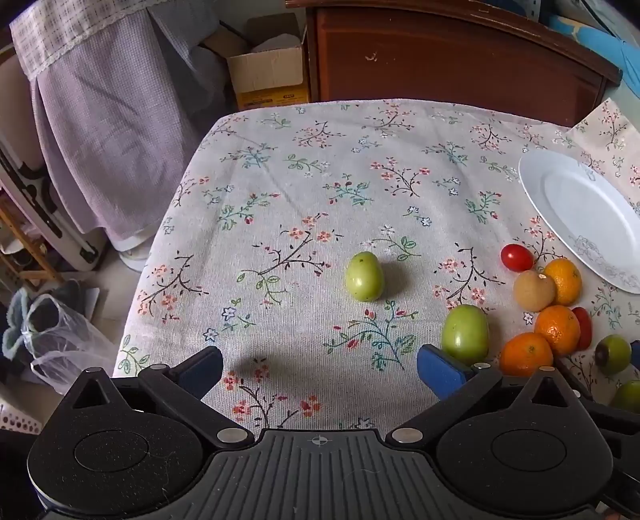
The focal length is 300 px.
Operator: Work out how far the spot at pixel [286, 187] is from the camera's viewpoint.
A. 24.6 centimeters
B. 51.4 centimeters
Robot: A. 24.6 centimeters
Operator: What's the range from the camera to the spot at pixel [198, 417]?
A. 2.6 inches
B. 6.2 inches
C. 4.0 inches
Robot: A. 2.6 inches
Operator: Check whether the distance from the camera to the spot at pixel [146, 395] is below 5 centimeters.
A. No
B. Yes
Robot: A. No
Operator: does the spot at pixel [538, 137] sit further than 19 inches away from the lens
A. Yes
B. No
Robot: B. No
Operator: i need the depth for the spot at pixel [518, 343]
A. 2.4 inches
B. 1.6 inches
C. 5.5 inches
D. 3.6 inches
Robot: C. 5.5 inches
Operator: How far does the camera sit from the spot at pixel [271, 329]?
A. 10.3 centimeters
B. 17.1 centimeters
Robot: B. 17.1 centimeters
